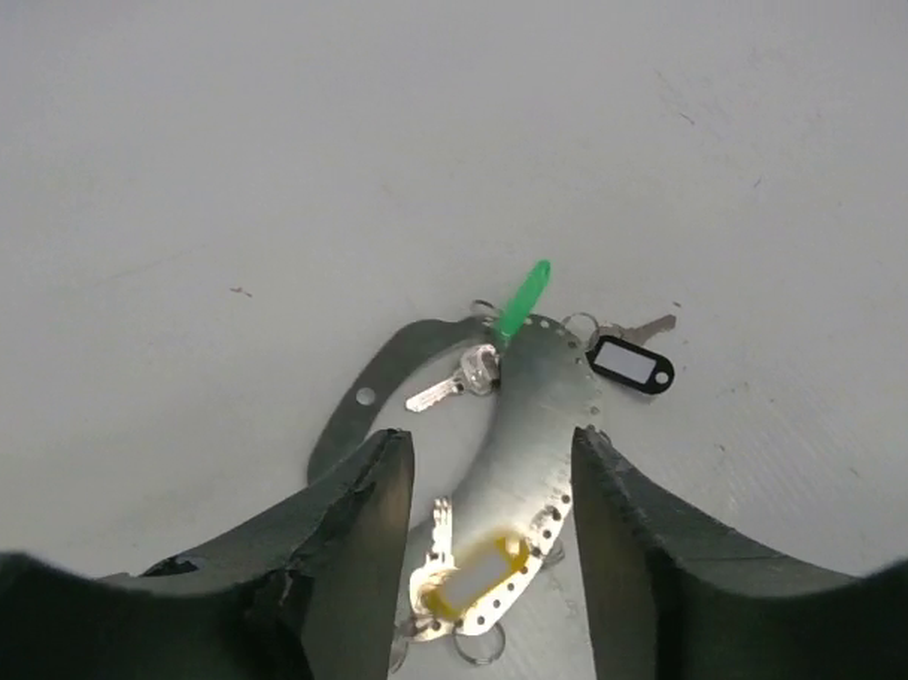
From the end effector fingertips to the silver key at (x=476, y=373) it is 0.182 m.
